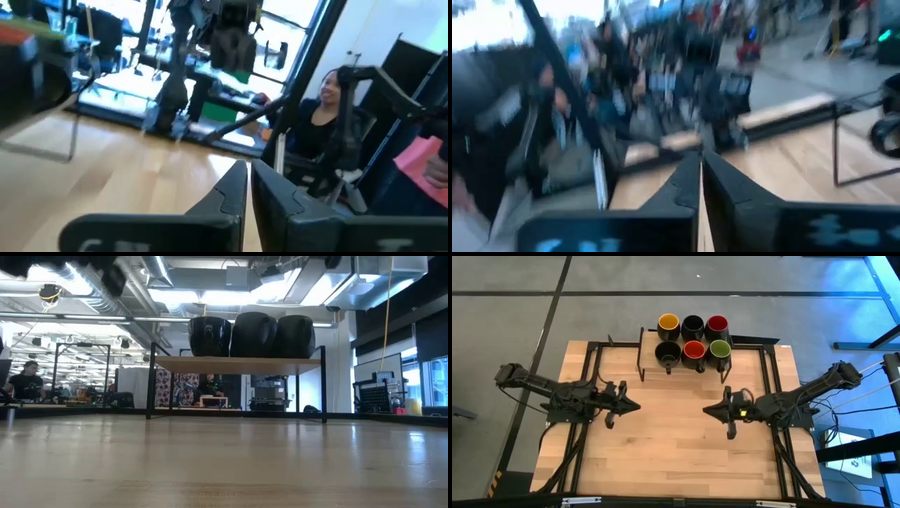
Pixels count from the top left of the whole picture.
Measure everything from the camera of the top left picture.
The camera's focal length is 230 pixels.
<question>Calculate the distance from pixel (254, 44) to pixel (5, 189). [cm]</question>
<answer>46.8</answer>
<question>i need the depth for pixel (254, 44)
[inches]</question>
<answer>14.3</answer>
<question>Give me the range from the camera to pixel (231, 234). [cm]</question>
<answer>3.6</answer>
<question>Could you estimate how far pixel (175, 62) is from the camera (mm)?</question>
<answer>654</answer>
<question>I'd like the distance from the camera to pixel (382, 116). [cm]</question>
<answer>292.9</answer>
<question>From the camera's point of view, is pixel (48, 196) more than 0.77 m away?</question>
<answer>No.</answer>
